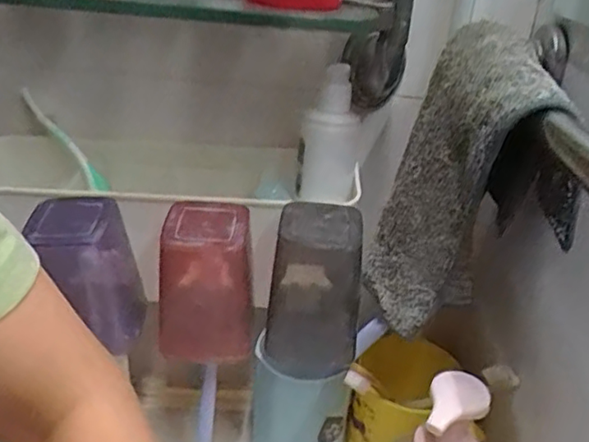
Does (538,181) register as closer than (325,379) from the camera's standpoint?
Yes

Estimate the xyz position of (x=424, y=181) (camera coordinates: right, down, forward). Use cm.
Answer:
(8.4, -2.6, 39.6)

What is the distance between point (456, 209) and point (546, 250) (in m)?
0.068

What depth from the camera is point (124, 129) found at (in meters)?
0.493

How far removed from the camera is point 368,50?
1.349ft

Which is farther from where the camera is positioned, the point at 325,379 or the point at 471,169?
the point at 325,379

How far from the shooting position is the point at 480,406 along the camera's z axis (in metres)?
0.362

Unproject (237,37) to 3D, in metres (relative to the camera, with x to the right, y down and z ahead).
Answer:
(-0.044, -0.143, 0.480)

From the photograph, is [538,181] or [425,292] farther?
[425,292]

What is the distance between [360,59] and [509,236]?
15.8cm

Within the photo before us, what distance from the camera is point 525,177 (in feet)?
1.126

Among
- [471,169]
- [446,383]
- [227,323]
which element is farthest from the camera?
[227,323]

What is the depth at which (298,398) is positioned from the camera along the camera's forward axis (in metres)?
0.464

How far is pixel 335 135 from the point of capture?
1.439 ft

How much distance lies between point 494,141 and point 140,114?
11.41 inches

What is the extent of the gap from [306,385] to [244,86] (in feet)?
0.779

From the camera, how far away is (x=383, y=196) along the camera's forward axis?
0.591 metres

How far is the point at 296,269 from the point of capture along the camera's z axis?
0.437m

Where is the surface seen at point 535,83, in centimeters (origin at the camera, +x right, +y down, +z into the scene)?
(12.5, -7.1, 31.9)

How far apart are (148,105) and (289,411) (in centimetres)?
26.6

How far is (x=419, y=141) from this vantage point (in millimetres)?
408

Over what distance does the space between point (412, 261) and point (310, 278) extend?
73 mm

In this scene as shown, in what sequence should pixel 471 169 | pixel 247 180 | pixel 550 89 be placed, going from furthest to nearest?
1. pixel 247 180
2. pixel 471 169
3. pixel 550 89
